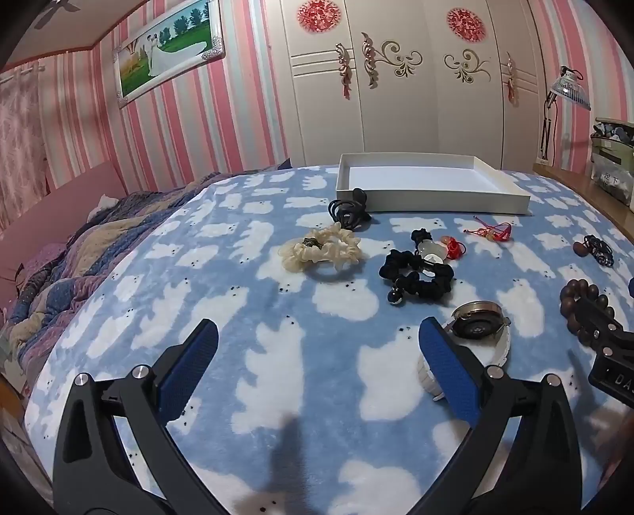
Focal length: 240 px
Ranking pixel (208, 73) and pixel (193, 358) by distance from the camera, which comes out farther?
That would be pixel (208, 73).
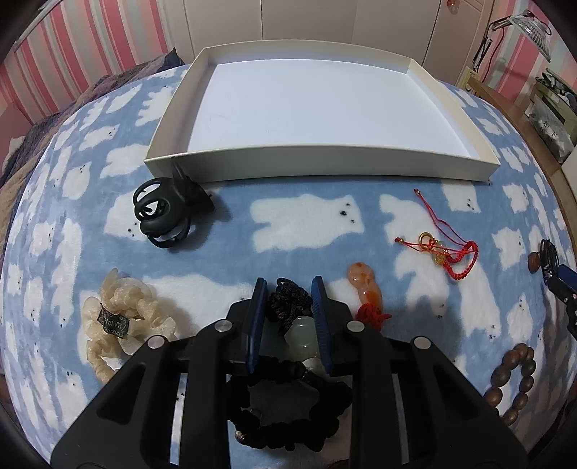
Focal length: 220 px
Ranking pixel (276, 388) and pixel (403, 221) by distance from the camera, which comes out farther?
That would be pixel (403, 221).
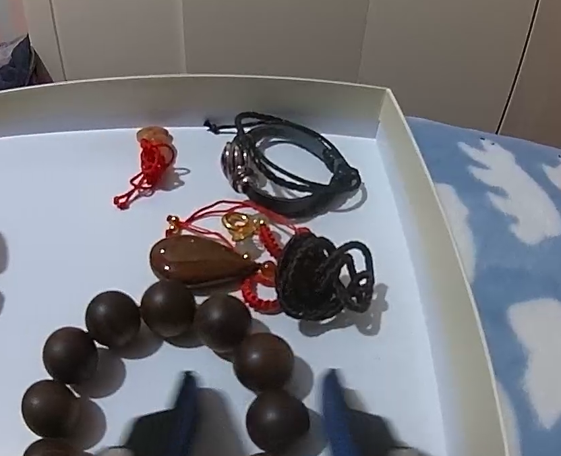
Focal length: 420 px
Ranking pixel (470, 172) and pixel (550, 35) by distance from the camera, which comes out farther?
That would be pixel (550, 35).
